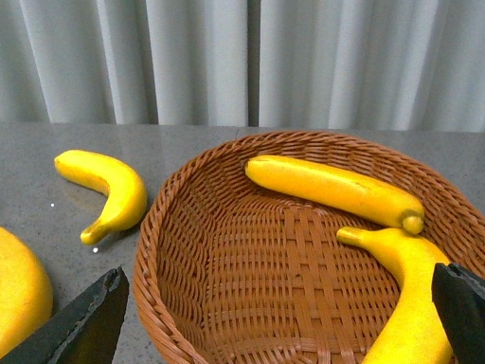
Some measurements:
1. the long banana seen at (354, 192), width
(Unit: mm)
36 mm
2. What would a ruler say the long banana seen at (354, 192) is, lengthwise? (Unit: mm)
173 mm
3. Along the viewing direction, how far away is the apple basket seen at (263, 313)? (Unit: mm)
274 mm
